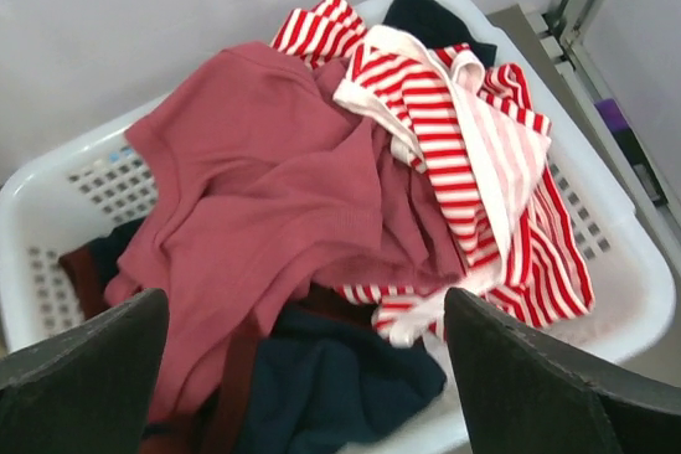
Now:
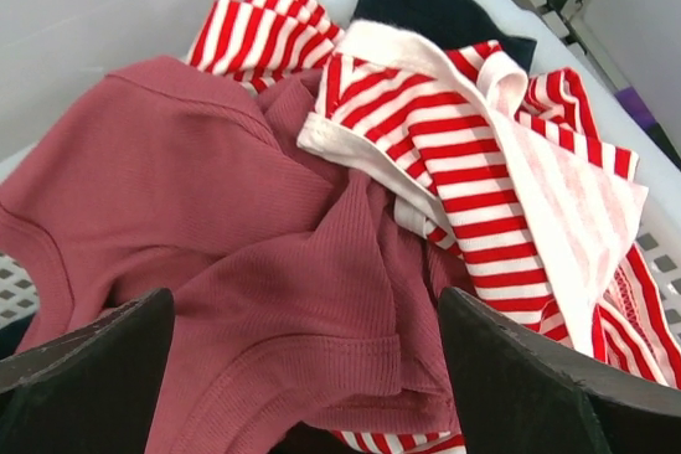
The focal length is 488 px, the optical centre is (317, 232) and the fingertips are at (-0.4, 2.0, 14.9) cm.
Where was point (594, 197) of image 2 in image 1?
[515, 142]
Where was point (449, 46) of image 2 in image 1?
[439, 46]
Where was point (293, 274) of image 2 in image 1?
[321, 173]
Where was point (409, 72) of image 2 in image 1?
[404, 57]
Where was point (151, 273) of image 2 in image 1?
[233, 177]
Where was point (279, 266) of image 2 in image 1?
[313, 168]
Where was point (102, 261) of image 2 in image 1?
[203, 167]
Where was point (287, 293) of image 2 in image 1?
[316, 183]
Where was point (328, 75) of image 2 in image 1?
[355, 56]
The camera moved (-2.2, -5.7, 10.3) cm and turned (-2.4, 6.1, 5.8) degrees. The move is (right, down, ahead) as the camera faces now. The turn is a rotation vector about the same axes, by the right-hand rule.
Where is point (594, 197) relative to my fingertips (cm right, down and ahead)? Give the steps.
Match in image 1: (515, 142)
Lens distortion: small
With the camera's turn undone = (515, 142) rotated by (2.4, -6.1, -5.8) degrees = (448, 108)
Shift in x = 448 - 594 = -146 px
Pixels from centre = 448 - 317 = 131 px
Depth = (focal length * move right - pixels from centre * move ahead) / shift = (488 * (-2.2) - 131 * 10.3) / (-146) = (-1073.6 - 1349.3) / (-146) = -2422.9 / (-146) = 16.6 cm
Right of the camera = (x - centre x) * depth / focal length = (594 - 317) * 16.6 / 488 = 9.4 cm
Down from the camera = (y - centre y) * depth / focal length = (197 - 232) * 16.6 / 488 = -1.2 cm
From the fingertips = (right, down, depth) - fingertips = (9.4, -1.2, 16.6) - (-0.4, 2.0, 14.9) = (9.8, -3.2, 1.7) cm
Between the fingers? no
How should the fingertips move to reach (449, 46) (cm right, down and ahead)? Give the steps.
Match in image 1: (439, 46)
Lens distortion: small
With the camera's turn undone = (439, 46) rotated by (2.4, -6.1, -5.8) degrees = (366, 17)
Shift in x = 366 - 449 = -83 px
Pixels from centre = 366 - 317 = 49 px
Depth = (focal length * move right - pixels from centre * move ahead) / shift = (488 * (-2.2) - 49 * 10.3) / (-83) = (-1073.6 - 504.7) / (-83) = -1578.3 / (-83) = 19.0 cm
Right of the camera = (x - centre x) * depth / focal length = (449 - 317) * 19.0 / 488 = 5.1 cm
Down from the camera = (y - centre y) * depth / focal length = (46 - 232) * 19.0 / 488 = -7.2 cm
From the fingertips = (right, down, depth) - fingertips = (5.1, -7.2, 19.0) - (-0.4, 2.0, 14.9) = (5.5, -9.2, 4.1) cm
Between the fingers? no
